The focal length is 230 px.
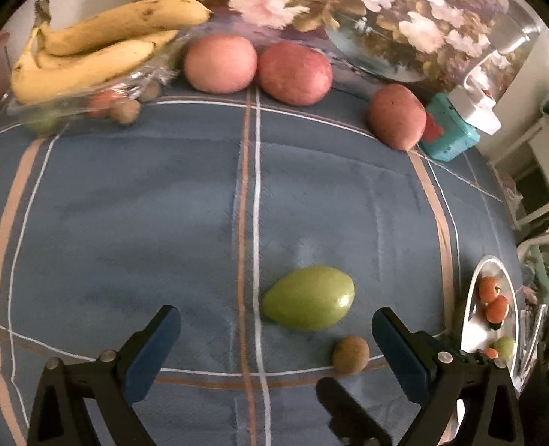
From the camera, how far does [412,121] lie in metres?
0.199

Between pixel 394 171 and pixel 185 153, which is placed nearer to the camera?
pixel 185 153

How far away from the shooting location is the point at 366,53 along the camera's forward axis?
216 mm

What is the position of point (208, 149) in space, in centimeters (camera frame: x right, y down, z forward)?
(-5.0, -5.6, 16.5)

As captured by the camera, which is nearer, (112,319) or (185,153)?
(112,319)

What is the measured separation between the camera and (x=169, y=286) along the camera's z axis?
121 millimetres

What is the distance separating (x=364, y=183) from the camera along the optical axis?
0.195m

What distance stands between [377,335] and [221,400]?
0.311 ft

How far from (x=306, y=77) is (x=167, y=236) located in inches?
7.12

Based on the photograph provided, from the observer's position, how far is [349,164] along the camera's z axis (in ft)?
0.655

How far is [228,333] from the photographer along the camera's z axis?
0.395 feet

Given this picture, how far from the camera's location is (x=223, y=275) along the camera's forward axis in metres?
0.133

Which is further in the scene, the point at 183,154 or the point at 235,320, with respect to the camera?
the point at 183,154

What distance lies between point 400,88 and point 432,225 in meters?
0.156

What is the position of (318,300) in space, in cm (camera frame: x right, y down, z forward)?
(2.3, 4.0, 11.4)

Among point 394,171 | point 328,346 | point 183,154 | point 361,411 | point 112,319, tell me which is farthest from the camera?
point 394,171

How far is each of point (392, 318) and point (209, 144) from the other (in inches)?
6.57

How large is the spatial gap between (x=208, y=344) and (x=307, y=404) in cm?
7.5

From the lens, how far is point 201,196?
0.488ft

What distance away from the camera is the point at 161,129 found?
162mm

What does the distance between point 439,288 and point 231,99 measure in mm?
274

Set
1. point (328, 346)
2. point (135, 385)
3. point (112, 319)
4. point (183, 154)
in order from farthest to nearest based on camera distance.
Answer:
point (183, 154) → point (328, 346) → point (112, 319) → point (135, 385)

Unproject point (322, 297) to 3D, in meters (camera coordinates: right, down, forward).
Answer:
(0.025, 0.039, 0.114)
